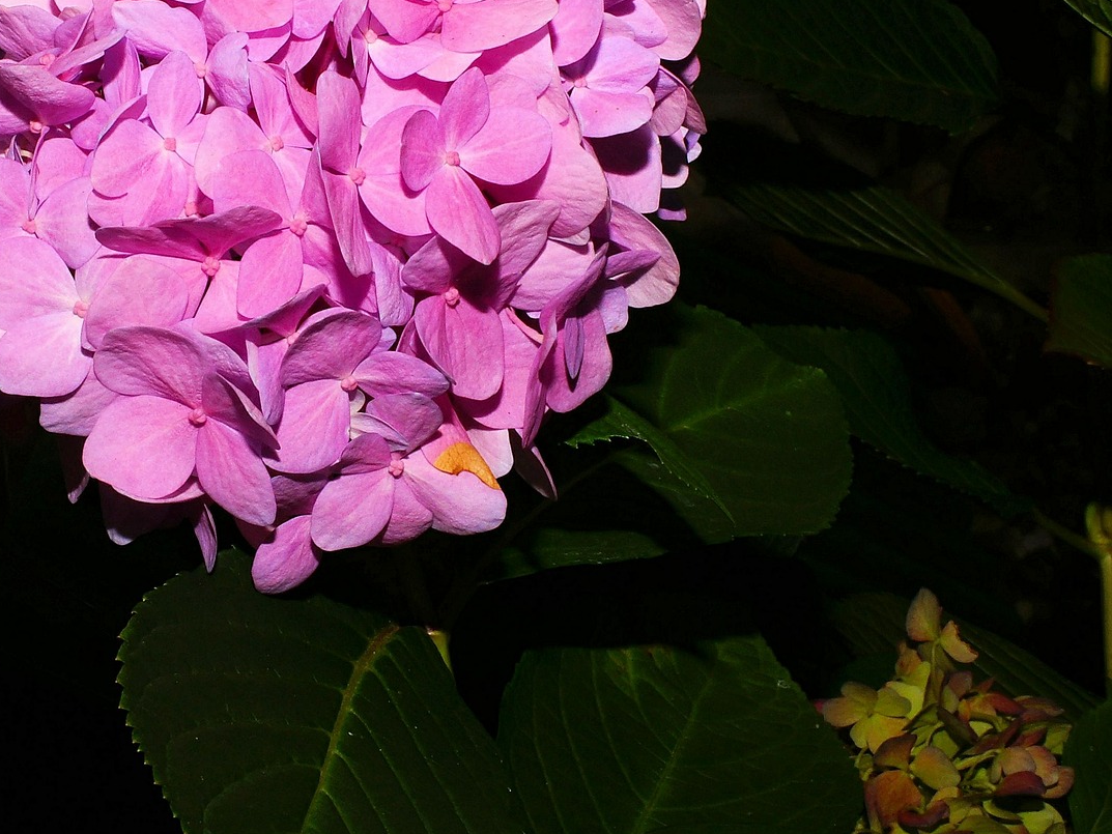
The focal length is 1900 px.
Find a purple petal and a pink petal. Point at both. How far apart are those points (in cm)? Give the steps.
Purple petal: at (463, 343), depth ≈ 37.6 cm
Pink petal: at (496, 21), depth ≈ 37.9 cm
Offset across the image ≈ 6.5 cm
Depth offset = 37.9 − 37.6 = 0.3 cm
Total distance = √(offset across the image² + depth offset²) = √(6.5² + 0.3²) = 6.5 cm
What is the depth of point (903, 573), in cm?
75.4
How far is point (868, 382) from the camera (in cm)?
69.9
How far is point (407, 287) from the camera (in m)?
0.374
